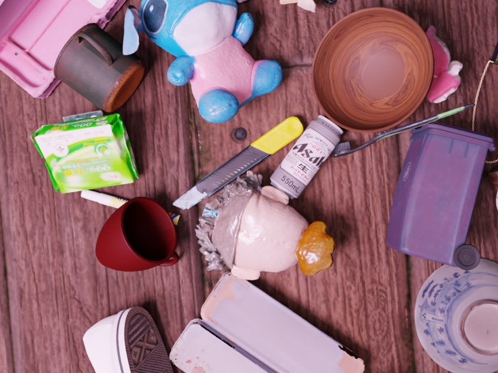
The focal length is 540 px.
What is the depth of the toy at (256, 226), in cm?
66.2
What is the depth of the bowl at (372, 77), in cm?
65.9
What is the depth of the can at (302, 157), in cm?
68.3
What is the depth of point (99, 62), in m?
0.621
